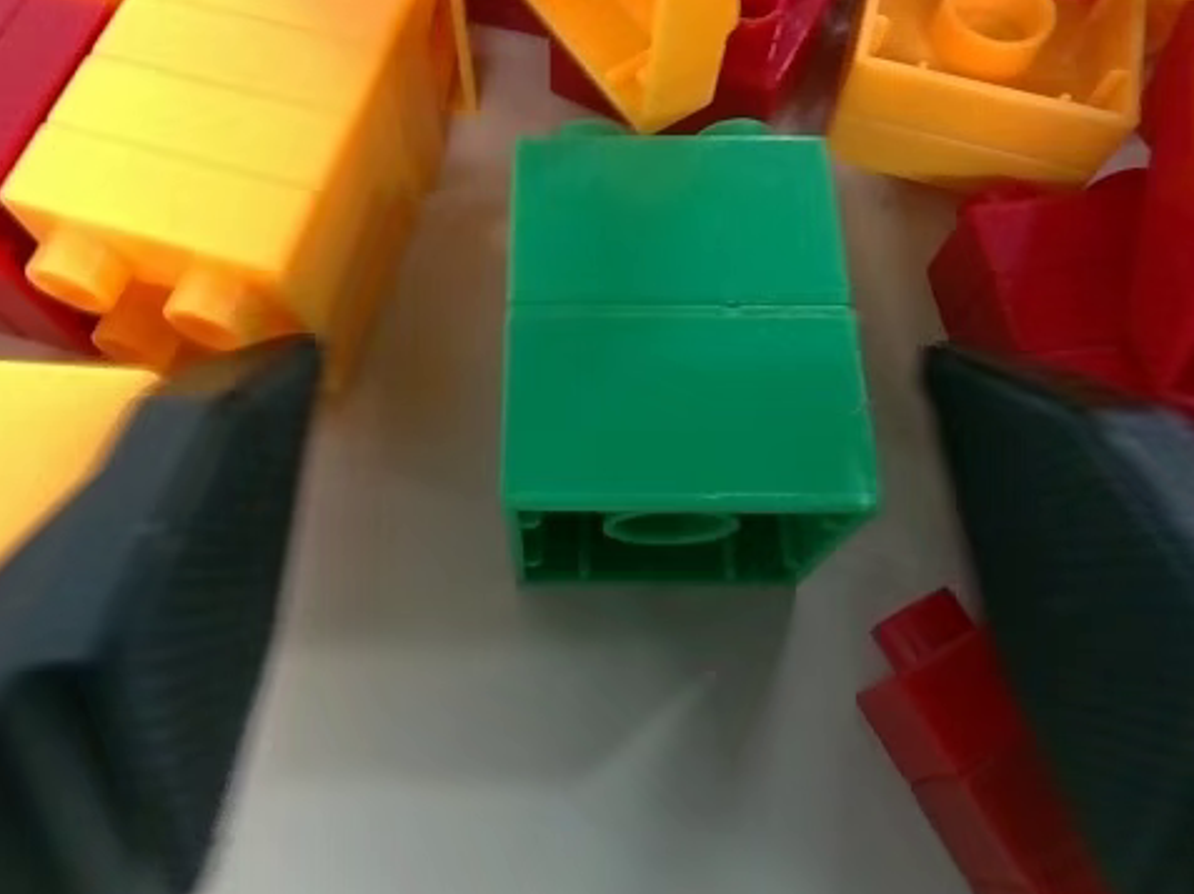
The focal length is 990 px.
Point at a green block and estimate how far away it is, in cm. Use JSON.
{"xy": [687, 441], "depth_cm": 8.6}
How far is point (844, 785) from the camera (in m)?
0.095
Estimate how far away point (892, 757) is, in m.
0.095
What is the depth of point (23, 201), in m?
0.093
